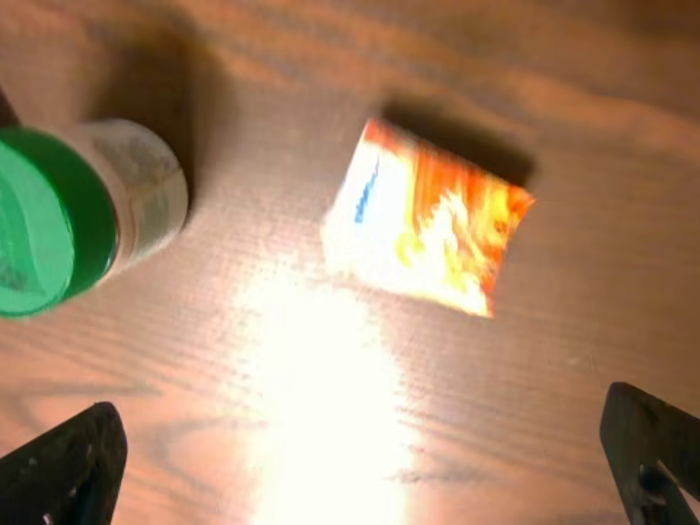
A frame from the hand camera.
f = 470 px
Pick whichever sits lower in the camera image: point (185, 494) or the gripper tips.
point (185, 494)
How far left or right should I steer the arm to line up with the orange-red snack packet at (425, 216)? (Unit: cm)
right by 2.9 cm
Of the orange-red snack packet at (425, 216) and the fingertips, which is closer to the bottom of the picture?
the fingertips
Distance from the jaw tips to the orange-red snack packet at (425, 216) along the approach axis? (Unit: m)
approx. 0.109 m
